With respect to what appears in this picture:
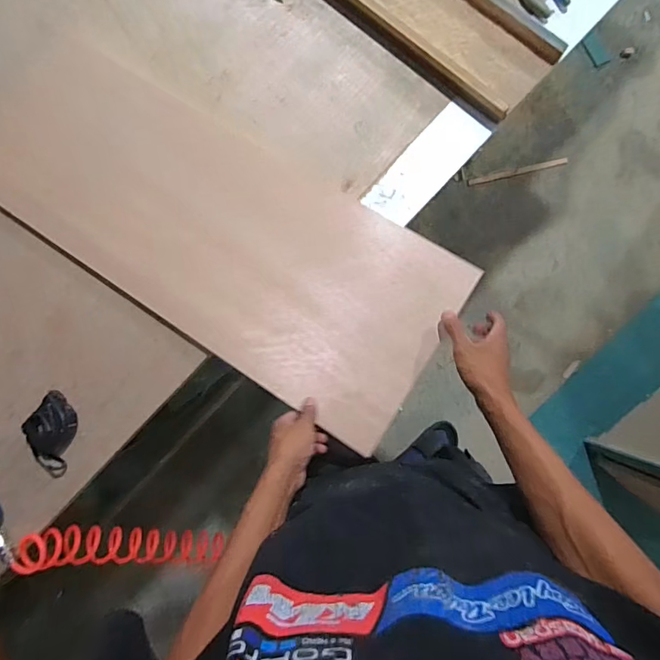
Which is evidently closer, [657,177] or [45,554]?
[45,554]

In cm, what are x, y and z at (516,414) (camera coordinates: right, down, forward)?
(21.9, 9.6, 55.4)

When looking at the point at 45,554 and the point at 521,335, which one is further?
the point at 521,335

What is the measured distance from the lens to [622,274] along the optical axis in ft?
4.709

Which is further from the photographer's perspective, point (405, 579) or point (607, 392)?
point (607, 392)

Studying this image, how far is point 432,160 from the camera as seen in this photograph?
0.710 meters

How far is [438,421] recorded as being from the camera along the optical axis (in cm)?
144.4

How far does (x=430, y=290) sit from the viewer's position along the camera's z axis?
0.676 meters

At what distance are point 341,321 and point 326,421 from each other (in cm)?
14.9

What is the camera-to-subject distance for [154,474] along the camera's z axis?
137.1 centimetres

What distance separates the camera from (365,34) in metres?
0.727

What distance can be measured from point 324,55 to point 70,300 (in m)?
0.588

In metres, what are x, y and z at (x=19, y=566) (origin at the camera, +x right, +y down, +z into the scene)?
(-0.475, 0.358, 0.706)

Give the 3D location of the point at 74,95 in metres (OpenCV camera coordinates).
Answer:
(-0.446, -0.410, 0.750)

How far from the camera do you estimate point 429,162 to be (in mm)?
710

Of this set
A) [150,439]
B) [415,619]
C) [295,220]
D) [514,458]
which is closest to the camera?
[415,619]

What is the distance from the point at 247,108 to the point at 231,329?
368 millimetres

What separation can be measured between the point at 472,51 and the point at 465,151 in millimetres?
157

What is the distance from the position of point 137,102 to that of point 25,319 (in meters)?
0.413

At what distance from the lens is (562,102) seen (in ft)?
4.781

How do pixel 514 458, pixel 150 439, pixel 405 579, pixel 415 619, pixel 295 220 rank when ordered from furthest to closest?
pixel 150 439
pixel 295 220
pixel 514 458
pixel 405 579
pixel 415 619

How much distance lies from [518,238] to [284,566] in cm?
136.0

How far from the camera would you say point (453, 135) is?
2.315ft
